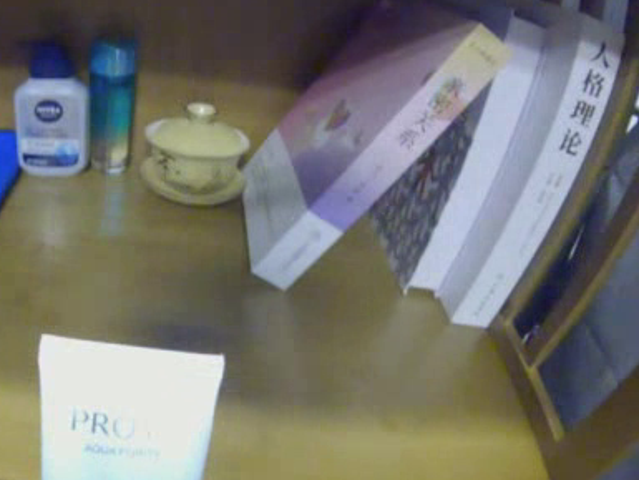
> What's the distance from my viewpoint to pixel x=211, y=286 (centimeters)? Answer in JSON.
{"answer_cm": 34.9}
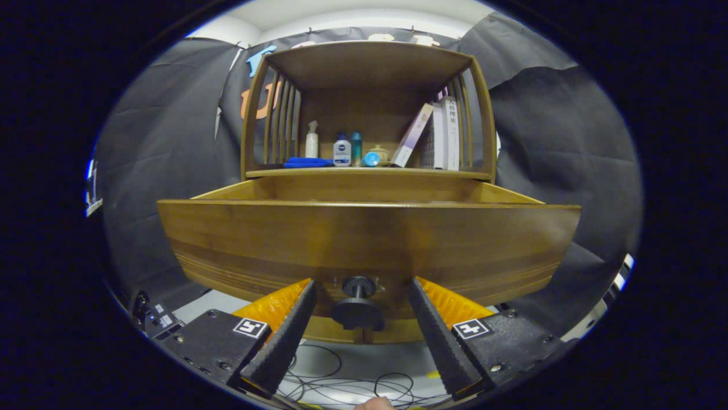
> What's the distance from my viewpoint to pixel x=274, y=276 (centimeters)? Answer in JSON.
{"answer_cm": 15.1}
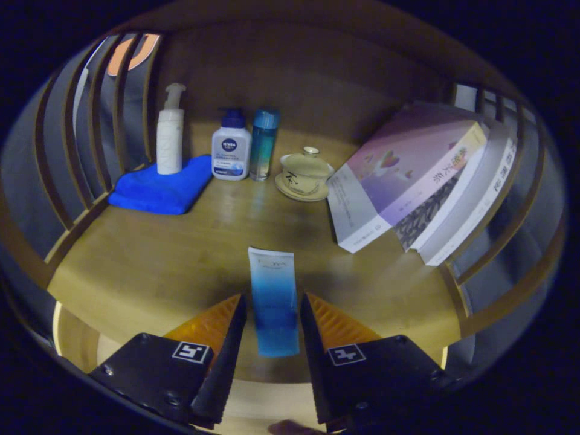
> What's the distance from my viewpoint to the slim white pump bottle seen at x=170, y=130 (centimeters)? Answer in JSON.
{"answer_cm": 22.8}
